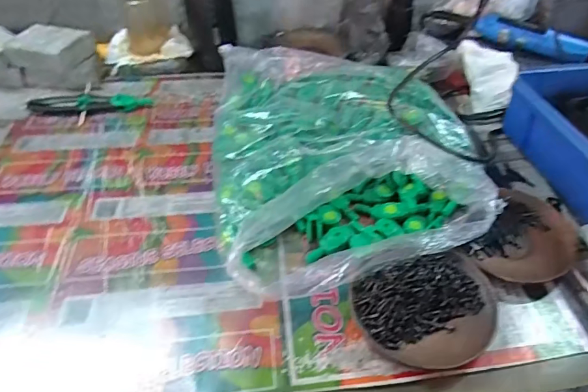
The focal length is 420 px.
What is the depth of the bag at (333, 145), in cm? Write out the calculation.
Edges: (214, 187), (497, 188)
Real span ≈ 29.3 cm
Apparent span = sqrt((497 - 214)^2 + (188 - 187)^2) = 283 px
Distance = focal length * real span / apparent span = 420 * 29.3 / 283 = 43.5 cm
